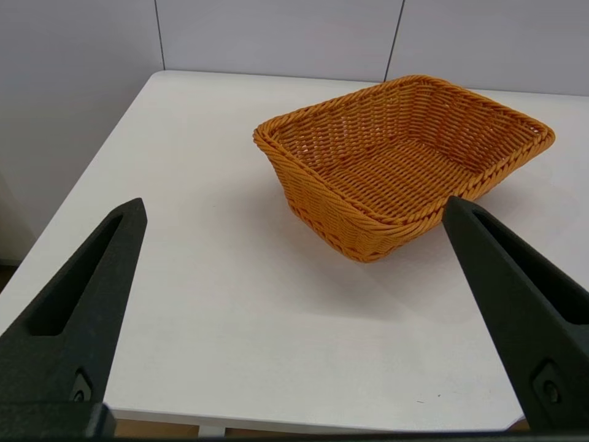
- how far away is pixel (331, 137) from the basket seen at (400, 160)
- approximately 10.2 centimeters
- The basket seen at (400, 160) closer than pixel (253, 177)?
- no
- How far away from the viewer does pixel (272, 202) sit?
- approximately 41.8 centimeters
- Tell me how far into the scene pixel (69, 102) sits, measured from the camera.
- approximately 68.7 centimeters
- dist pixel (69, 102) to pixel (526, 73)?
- approximately 78.2 centimeters
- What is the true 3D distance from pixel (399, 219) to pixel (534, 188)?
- approximately 27.3 centimeters
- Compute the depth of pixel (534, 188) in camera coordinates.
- approximately 49.1 centimeters
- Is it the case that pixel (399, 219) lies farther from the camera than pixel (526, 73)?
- no
